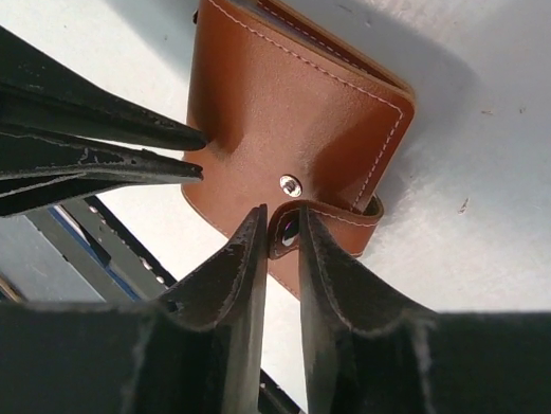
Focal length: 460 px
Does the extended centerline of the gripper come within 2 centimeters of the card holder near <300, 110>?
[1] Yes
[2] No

2

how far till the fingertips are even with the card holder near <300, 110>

1.6 centimeters

